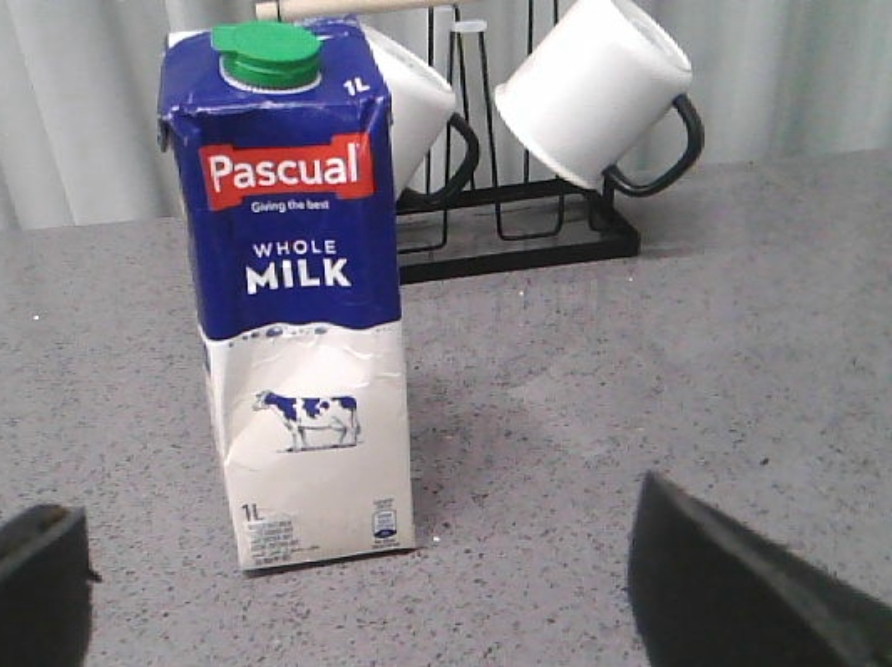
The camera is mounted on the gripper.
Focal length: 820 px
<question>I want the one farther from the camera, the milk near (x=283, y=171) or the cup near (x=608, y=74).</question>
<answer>The more distant is the cup.</answer>
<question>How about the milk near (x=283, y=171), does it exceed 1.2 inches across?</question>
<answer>Yes.</answer>
